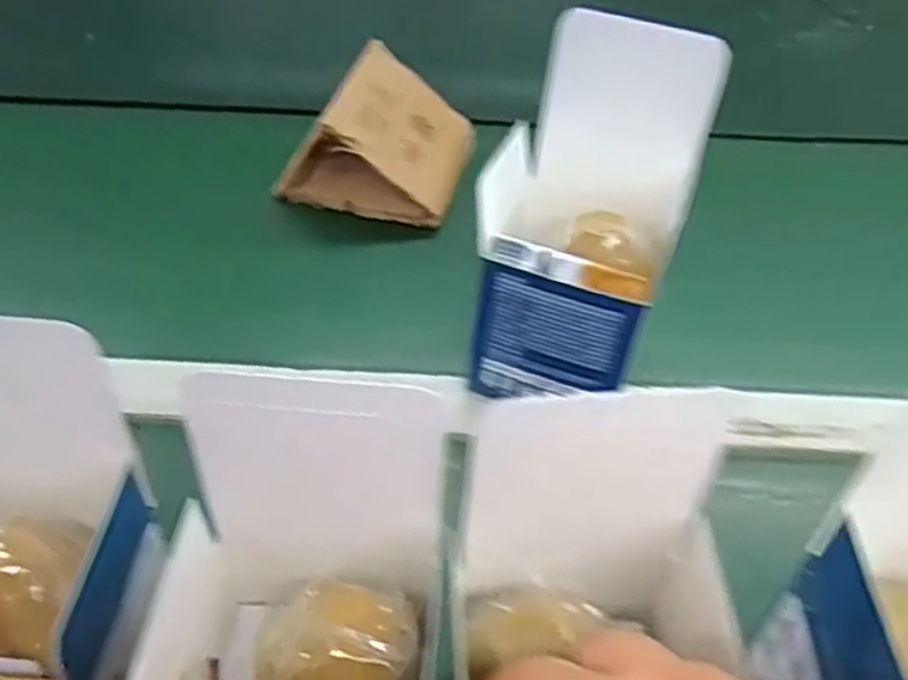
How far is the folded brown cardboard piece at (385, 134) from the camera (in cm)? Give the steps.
Opposite edges: (380, 40), (277, 198)
Physical size ≈ 12.6 cm
Size in the image = √((380 - 277)² + (198 - 40)²) = 189 px
Focal length ≈ 860 px
Depth = focal length × physical size / size in the image = 860 × 12.6 / 189 = 57.3 cm
